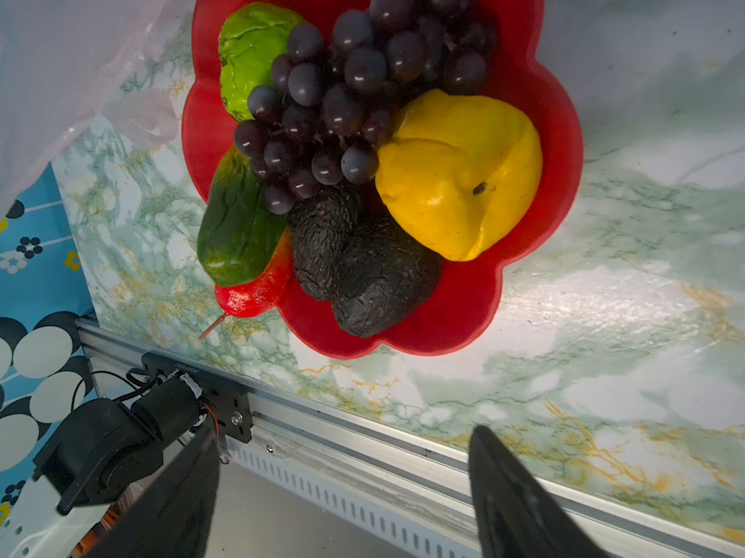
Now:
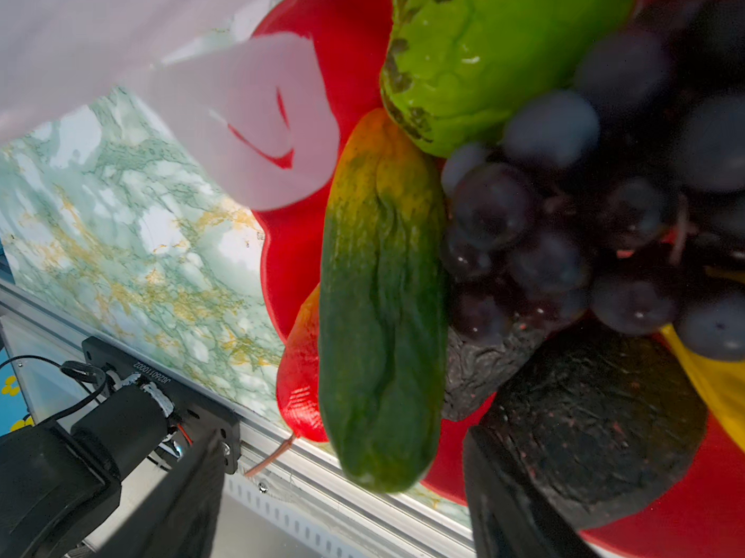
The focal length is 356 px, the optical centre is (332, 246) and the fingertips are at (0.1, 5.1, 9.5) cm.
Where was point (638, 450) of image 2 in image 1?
[381, 260]
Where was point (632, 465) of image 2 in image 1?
[377, 267]
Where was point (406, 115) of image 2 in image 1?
[232, 115]
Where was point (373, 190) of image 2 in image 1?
[232, 156]
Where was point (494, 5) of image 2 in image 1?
[242, 62]
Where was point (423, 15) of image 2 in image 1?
[225, 74]
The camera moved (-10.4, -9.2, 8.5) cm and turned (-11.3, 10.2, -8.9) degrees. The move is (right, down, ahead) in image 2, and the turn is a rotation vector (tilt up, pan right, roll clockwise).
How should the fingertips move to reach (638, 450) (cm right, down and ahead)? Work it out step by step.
Same point in image 1: (381, 260)
Lens distortion: small
Without the rotation = (381, 260) rotated by (11.3, -10.2, 8.9) degrees = (320, 192)
Shift in x = 320 − 638 = -318 px
Pixels from centre = 320 − 332 = -12 px
Depth = (focal length × move right − pixels from centre × move ahead) ÷ shift = (356 × (-10.4) − (-12) × 8.5) ÷ (-318) = (-3702.4 − (-102)) ÷ (-318) = -3600.4 ÷ (-318) = 11.3 cm
Right of the camera ≈ 9.7 cm
Down from the camera ≈ 6.1 cm
From the fingertips = (right, down, depth) − fingertips = (9.7, 6.1, 11.3) − (0.1, 5.1, 9.5) = (9.6, 1.0, 1.8) cm
Between the fingers? no
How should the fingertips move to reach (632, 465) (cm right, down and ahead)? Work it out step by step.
Same point in image 1: (377, 267)
Lens distortion: small
Without the rotation = (377, 267) rotated by (11.3, -10.2, 8.9) degrees = (315, 198)
Shift in x = 315 − 632 = -317 px
Pixels from centre = 315 − 332 = -17 px
Depth = (focal length × move right − pixels from centre × move ahead) ÷ shift = (356 × (-10.4) − (-17) × 8.5) ÷ (-317) = (-3702.4 − (-144.5)) ÷ (-317) = -3557.9 ÷ (-317) = 11.2 cm
Right of the camera ≈ 9.4 cm
Down from the camera ≈ 6.5 cm
From the fingertips = (right, down, depth) − fingertips = (9.4, 6.5, 11.2) − (0.1, 5.1, 9.5) = (9.3, 1.4, 1.7) cm
Between the fingers? no
